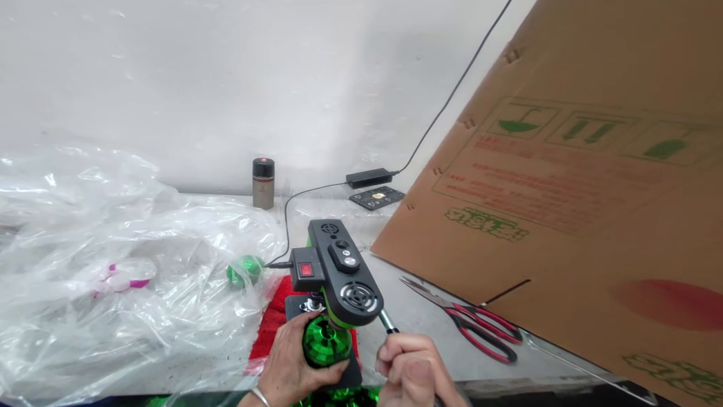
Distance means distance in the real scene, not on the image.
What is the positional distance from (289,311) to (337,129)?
63.1 centimetres

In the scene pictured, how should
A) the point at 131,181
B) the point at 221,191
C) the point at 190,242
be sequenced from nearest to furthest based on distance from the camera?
1. the point at 190,242
2. the point at 131,181
3. the point at 221,191

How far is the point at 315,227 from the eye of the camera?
29.0 cm

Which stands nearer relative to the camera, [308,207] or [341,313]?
[341,313]

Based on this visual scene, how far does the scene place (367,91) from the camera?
2.008 feet

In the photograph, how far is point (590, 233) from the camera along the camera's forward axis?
39.4 centimetres

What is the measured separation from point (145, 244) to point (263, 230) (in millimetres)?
298

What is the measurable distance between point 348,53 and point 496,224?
581 mm

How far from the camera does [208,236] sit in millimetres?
288

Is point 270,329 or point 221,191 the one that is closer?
point 270,329

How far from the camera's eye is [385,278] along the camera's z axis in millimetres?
519

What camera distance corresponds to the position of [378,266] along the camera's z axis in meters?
0.549

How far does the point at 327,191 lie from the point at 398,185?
0.719 ft

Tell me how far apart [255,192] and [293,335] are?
461 mm

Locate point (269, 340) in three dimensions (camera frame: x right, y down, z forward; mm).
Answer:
(-144, 288, 320)

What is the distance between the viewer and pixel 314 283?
22.8 cm

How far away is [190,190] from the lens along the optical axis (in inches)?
25.08

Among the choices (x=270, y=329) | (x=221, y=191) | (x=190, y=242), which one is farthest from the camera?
(x=221, y=191)

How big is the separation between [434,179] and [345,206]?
205 millimetres

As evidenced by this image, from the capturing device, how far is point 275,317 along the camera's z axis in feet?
1.156

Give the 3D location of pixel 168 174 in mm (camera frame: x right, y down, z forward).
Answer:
(-627, -128, 569)

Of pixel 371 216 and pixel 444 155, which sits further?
pixel 371 216

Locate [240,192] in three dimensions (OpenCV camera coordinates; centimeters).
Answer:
(-44.1, -5.4, 71.1)
